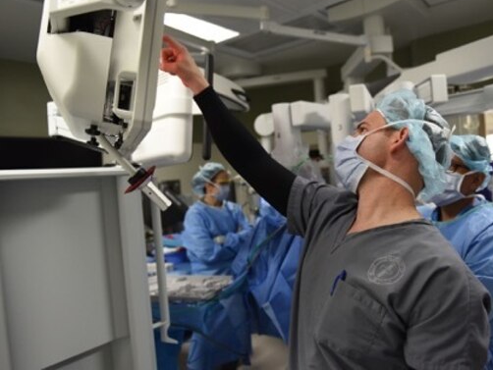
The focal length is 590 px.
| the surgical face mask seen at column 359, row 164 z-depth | 153.9 cm |
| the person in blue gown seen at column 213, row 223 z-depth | 361.9 cm |
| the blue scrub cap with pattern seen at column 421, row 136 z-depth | 149.0 cm |
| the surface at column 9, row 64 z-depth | 451.2 cm |
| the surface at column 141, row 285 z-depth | 171.5 cm |
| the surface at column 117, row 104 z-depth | 129.0 cm |
